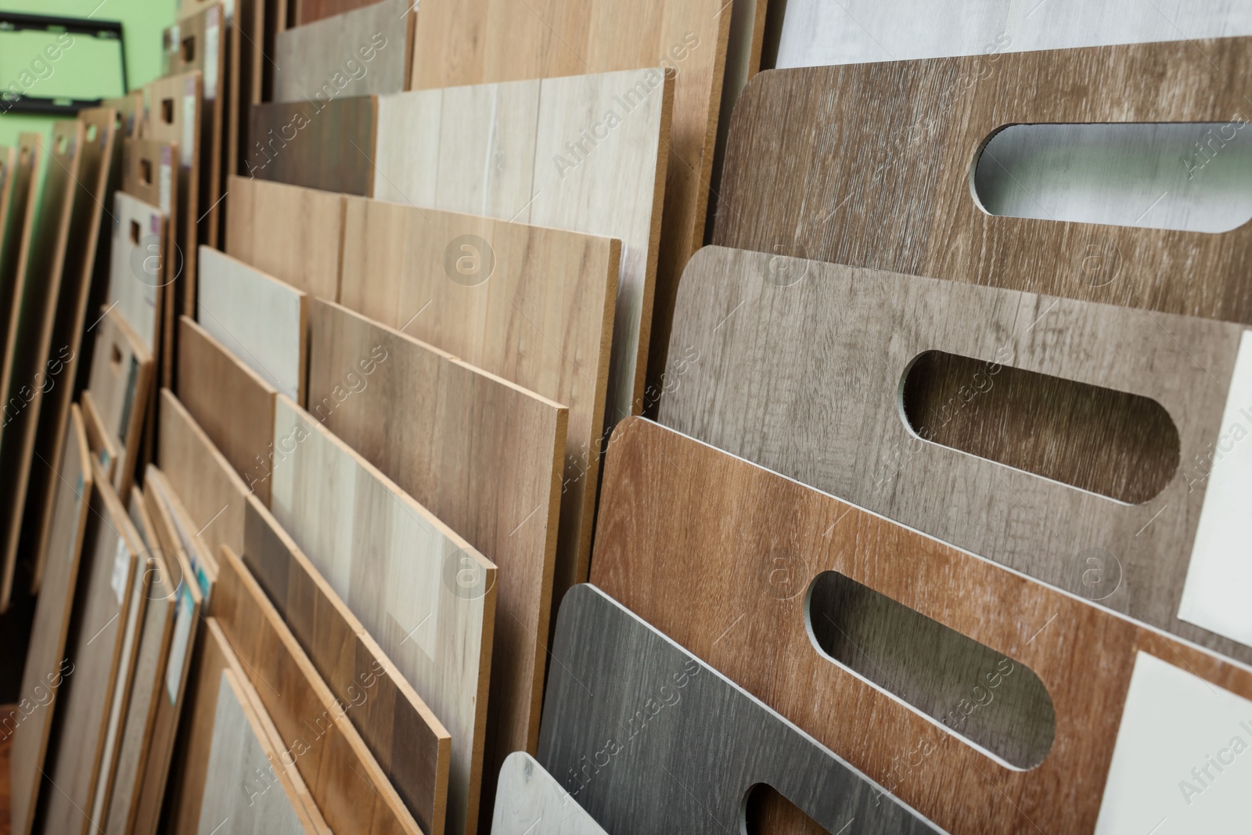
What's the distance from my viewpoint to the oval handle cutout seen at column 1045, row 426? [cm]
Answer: 45.9
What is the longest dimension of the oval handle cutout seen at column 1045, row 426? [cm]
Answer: 10.6
